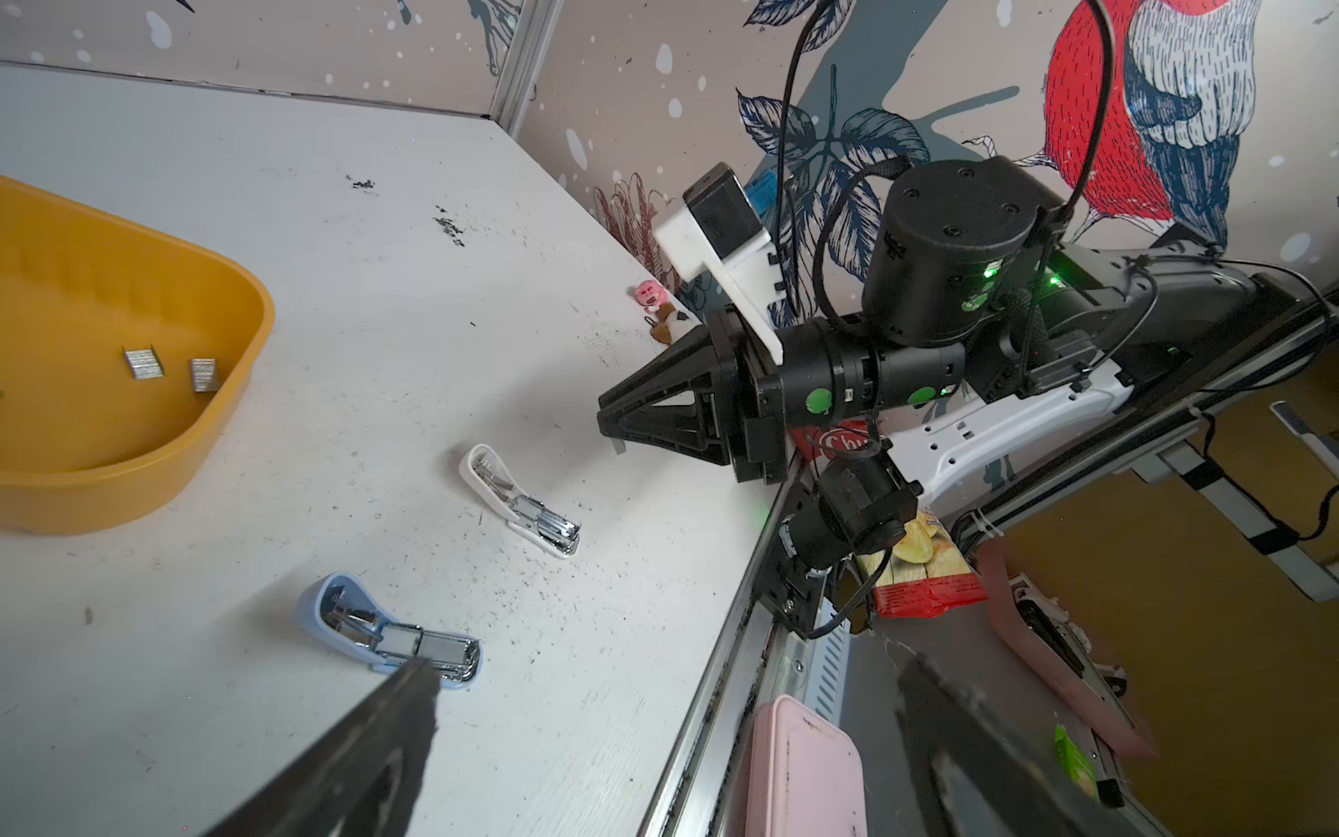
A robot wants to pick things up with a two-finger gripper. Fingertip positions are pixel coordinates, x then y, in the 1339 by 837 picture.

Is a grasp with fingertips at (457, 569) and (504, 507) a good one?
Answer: No

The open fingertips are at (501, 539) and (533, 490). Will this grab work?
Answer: Yes

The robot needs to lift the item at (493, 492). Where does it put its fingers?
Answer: [[487, 537], [530, 474]]

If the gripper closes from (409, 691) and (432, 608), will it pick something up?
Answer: Yes

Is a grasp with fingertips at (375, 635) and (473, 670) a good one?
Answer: No

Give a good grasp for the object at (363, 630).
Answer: [[297, 694], [360, 560]]

